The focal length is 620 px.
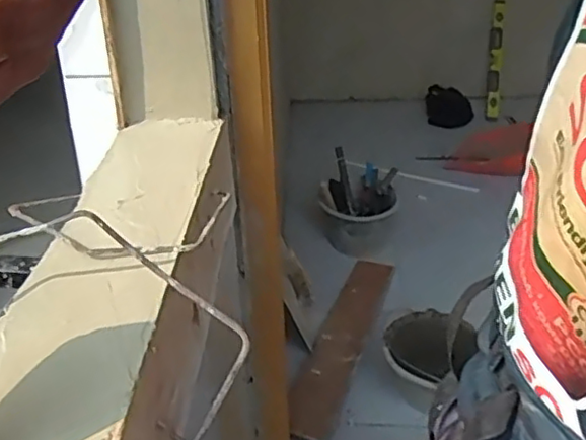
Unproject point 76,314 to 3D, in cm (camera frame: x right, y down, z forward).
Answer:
(-15.2, 6.5, 43.7)

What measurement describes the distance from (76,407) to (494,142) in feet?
7.950

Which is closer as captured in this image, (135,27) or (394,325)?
(135,27)

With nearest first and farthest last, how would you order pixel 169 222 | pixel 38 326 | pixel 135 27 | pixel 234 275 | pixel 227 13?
pixel 38 326
pixel 169 222
pixel 135 27
pixel 227 13
pixel 234 275

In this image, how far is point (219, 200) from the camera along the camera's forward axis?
635mm

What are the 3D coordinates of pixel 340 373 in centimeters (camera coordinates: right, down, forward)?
(11.7, 39.6, 173.5)

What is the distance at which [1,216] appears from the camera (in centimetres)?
65.5

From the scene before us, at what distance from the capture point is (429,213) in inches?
91.51

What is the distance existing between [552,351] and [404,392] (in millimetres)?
1310

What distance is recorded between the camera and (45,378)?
0.395 m

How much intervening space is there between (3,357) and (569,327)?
332mm

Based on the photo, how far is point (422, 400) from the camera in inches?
62.12

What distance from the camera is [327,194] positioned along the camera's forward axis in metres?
2.101

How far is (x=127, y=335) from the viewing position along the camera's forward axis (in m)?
0.425

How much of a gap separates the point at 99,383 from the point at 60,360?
0.037 meters

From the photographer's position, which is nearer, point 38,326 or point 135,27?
point 38,326

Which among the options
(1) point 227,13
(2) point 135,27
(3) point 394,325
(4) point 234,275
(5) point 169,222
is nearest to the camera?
(5) point 169,222

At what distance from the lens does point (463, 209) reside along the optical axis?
2.297m

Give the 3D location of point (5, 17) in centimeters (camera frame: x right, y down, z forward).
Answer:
(-12.9, -9.0, 25.8)

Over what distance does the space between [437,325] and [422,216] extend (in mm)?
706

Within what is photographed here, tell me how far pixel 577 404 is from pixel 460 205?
6.690 ft

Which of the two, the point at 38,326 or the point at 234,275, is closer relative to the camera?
the point at 38,326

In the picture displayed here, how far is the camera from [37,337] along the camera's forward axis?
421 mm
